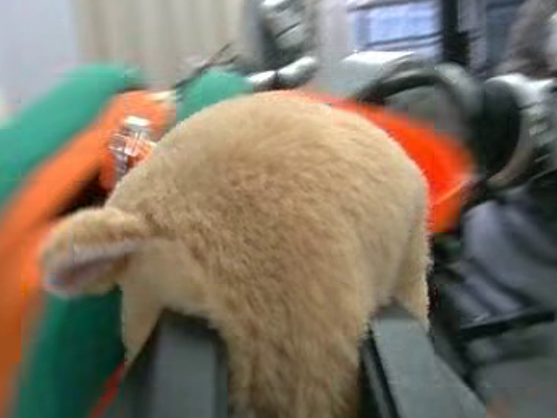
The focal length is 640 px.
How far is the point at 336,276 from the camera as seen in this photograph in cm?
7.7

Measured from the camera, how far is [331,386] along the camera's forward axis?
0.07 metres

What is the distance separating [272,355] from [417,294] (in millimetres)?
34

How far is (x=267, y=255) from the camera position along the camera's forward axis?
0.250 feet

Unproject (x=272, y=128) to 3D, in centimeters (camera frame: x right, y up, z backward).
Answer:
(-0.1, 1.1, -9.1)

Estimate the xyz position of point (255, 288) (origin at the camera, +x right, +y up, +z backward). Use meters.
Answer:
(-0.003, -0.009, -0.075)

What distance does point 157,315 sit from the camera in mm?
79

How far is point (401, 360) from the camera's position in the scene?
0.07 m

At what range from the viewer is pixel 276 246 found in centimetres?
7.7

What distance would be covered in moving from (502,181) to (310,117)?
315 millimetres

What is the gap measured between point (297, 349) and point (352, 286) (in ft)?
0.04

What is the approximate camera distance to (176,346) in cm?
7.0

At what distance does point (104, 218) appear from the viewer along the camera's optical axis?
87mm

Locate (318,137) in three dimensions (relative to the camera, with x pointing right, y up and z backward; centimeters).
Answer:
(0.5, 1.0, -9.0)

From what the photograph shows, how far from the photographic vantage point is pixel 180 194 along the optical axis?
85 mm
